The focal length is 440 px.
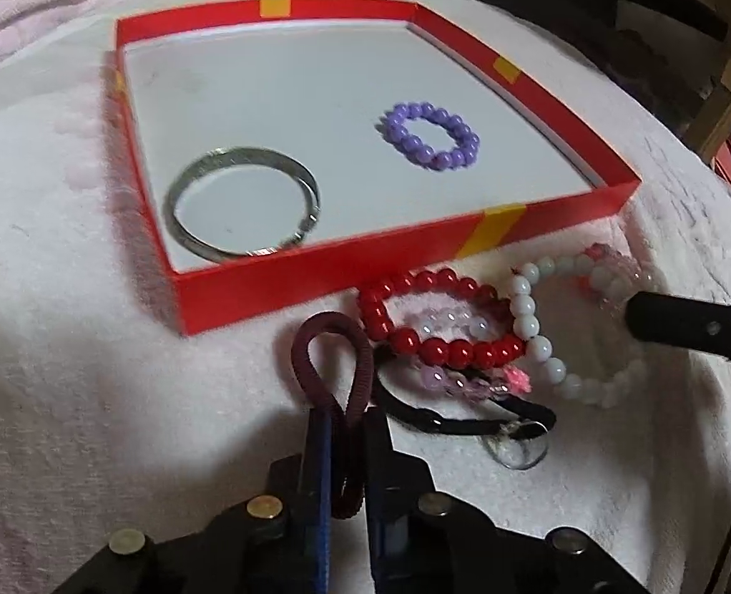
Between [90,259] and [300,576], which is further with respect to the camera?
[90,259]

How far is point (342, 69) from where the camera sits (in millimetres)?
267

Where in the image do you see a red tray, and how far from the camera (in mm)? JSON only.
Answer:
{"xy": [310, 285], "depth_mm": 149}

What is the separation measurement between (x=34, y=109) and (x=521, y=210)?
294 millimetres

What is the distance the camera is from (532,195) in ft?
0.750

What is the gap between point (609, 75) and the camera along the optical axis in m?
0.730

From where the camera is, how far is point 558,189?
241mm

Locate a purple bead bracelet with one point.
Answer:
(429,135)

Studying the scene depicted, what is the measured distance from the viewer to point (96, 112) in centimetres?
21.0

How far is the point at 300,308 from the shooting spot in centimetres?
15.6

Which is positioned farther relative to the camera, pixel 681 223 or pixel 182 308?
pixel 681 223

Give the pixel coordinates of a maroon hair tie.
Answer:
(333, 340)

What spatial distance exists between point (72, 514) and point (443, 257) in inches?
6.49

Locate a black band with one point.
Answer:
(454, 424)

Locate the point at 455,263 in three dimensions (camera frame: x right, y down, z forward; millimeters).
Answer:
(39, -14, 185)

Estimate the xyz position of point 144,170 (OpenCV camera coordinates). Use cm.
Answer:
(-9.6, -5.6, 16.9)

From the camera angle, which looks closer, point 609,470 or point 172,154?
point 609,470

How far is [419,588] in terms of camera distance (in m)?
0.065

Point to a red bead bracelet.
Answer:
(454, 350)

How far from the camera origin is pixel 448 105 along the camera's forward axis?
267 millimetres

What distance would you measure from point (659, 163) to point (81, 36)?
0.562 metres

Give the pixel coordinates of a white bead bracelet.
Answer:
(530, 318)

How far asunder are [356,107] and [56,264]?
0.588 ft
